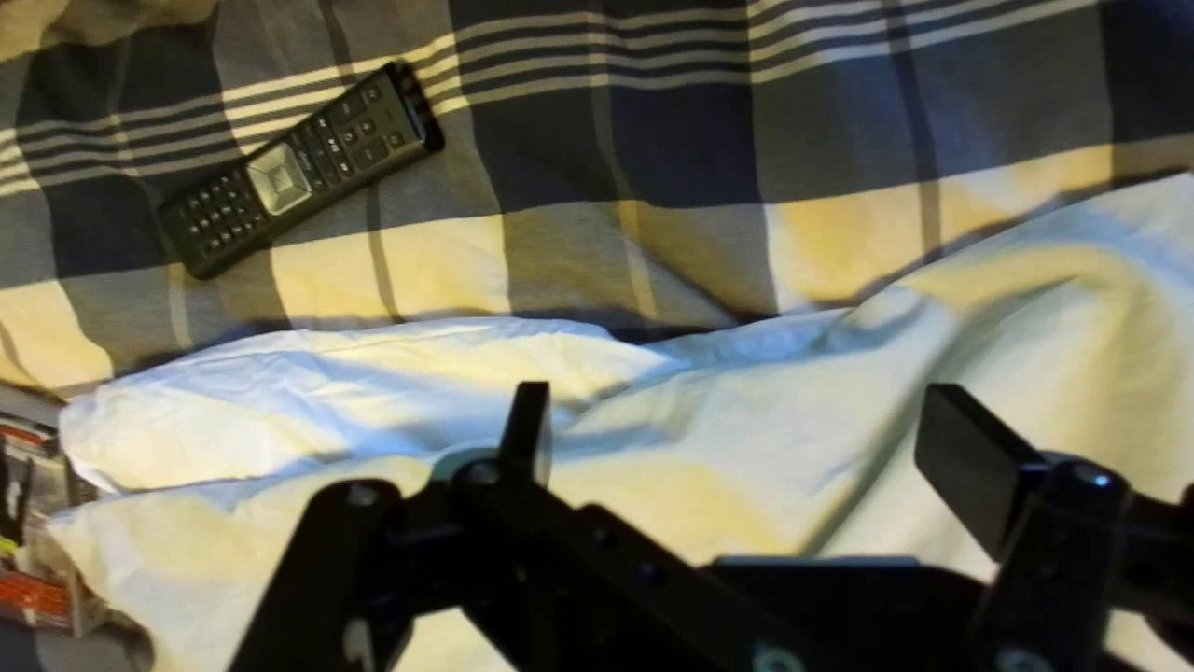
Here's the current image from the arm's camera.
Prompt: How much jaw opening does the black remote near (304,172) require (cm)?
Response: Maybe 4.7 centimetres.

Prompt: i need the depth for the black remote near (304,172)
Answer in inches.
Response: Roughly 15.3 inches.

